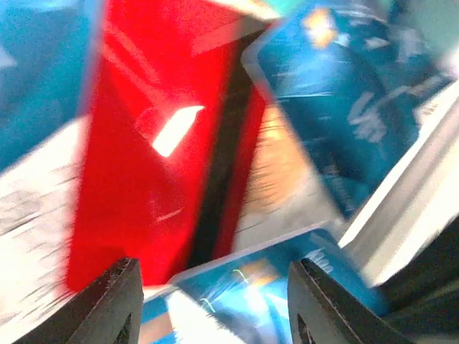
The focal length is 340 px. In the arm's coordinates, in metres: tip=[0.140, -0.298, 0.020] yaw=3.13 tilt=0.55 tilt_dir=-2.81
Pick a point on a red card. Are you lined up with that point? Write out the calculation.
Red card: at (158, 138)
Spot straight below the gripper: (193, 252)
Gap right in the image ≈ -0.009 m
Gap up in the image ≈ 0.038 m
Image right, in the arm's axes = (cos(yaw), sin(yaw)) = (cos(3.13), sin(3.13)) = (-1.000, 0.012)
Image up, in the arm's axes = (-sin(yaw), cos(yaw)) = (-0.012, -1.000)
Move = gap right * image right + gap up * image up = -0.009 * (-1.000, 0.012) + 0.038 * (-0.012, -1.000) = (0.009, -0.038) m
New position = tip + move = (0.140, -0.298) + (0.009, -0.038) = (0.149, -0.336) m
Length of the move = sqrt(0.009^2 + (-0.038)^2) = 0.039 m
Lined up (within 0.02 m)? 0.039 >= 0.02, so no
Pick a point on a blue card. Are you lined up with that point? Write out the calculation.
Blue card: at (245, 281)
Spot straight below the gripper: (193, 252)
Gap right in the image ≈ 0.019 m
Gap up in the image ≈ -0.017 m
Image right, in the arm's axes = (cos(yaw), sin(yaw)) = (cos(3.13), sin(3.13)) = (-1.000, 0.012)
Image up, in the arm's axes = (-sin(yaw), cos(yaw)) = (-0.012, -1.000)
Move = gap right * image right + gap up * image up = 0.019 * (-1.000, 0.012) + (-0.017) * (-0.012, -1.000) = (-0.019, 0.017) m
New position = tip + move = (0.140, -0.298) + (-0.019, 0.017) = (0.121, -0.281) m
Length of the move = sqrt((-0.019)^2 + 0.017^2) = 0.025 m
Lined up (within 0.02 m)? 0.025 >= 0.02, so no
